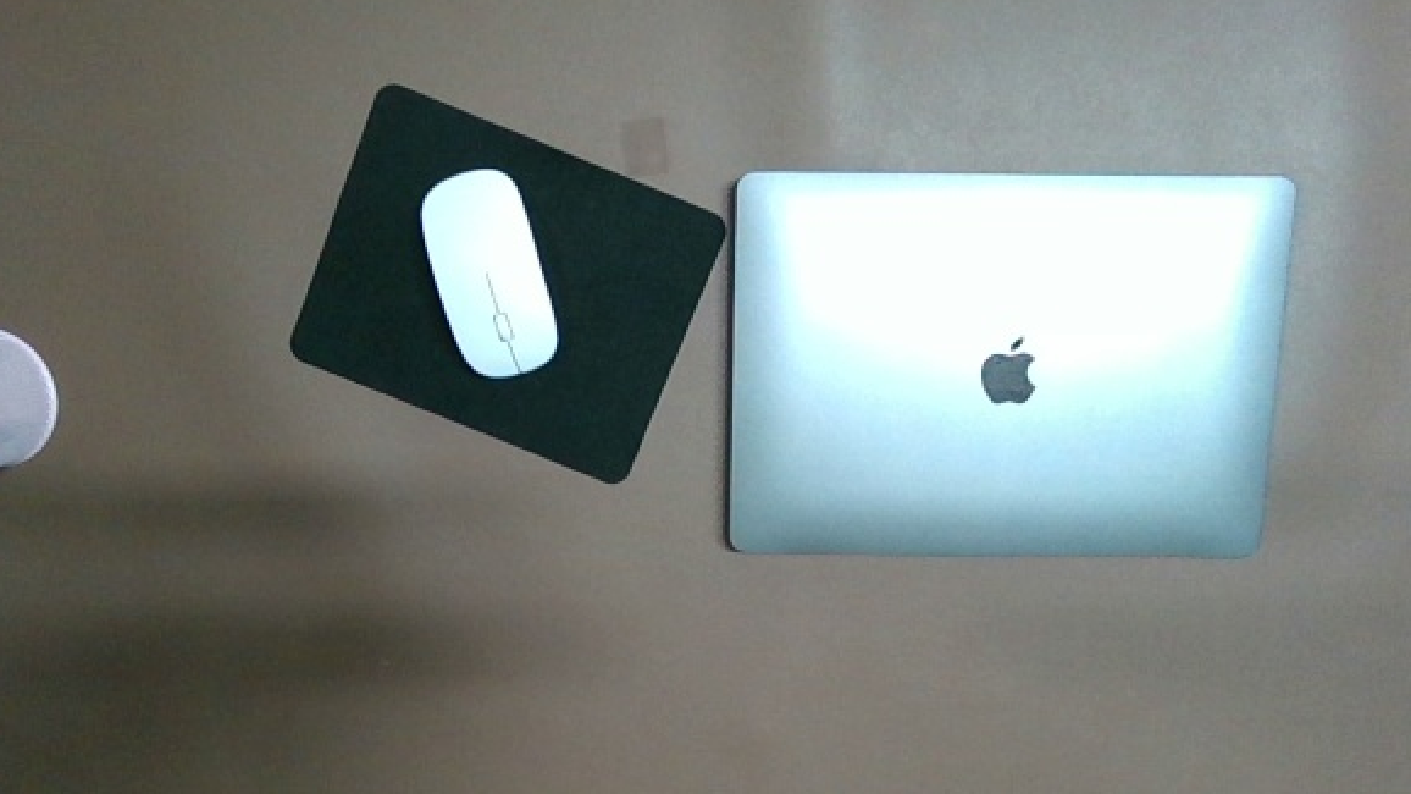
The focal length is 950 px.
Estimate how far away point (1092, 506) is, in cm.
53.4
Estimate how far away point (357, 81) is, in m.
0.514
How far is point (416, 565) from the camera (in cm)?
55.5
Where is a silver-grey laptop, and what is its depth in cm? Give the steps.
Pixel: (989, 365)
Edges: (734, 362), (1278, 367)
Span in the image = √((1278 − 734)² + (367 − 362)²) = 544 px
Physical span ≈ 30.2 cm
Depth = focal length × physical span / span in the image = 950 × 30.2 / 544 = 52.7 cm
